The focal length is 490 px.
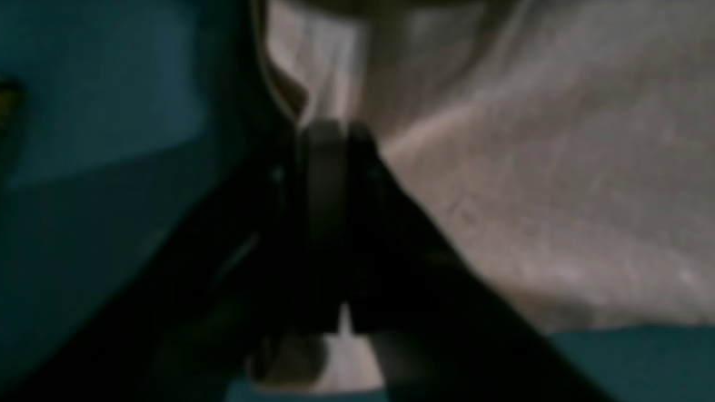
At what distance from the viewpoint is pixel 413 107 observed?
11.0cm

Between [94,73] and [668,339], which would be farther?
[668,339]

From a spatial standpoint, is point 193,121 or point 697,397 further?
point 697,397

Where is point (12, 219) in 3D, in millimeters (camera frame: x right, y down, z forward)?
(-79, 4, 107)

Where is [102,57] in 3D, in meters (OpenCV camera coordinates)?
(-0.055, -0.031, 0.102)

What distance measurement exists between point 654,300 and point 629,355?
0.68 inches

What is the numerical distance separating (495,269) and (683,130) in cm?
5.6

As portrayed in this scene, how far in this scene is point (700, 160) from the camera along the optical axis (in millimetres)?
126

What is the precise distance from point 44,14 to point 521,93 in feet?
0.344

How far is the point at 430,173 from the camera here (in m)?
0.113

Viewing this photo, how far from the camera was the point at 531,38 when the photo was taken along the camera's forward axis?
0.112 meters

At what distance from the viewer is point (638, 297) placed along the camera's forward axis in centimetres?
12.9

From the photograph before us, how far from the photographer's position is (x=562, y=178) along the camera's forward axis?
0.398 ft

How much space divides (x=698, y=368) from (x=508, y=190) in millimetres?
80

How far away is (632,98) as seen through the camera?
0.120m

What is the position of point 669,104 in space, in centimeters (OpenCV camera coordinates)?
(7.3, -2.3, 12.2)

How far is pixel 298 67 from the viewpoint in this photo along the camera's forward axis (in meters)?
0.103

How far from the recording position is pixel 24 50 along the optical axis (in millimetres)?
99

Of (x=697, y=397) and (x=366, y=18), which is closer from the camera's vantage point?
(x=366, y=18)

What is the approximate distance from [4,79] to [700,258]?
0.168m
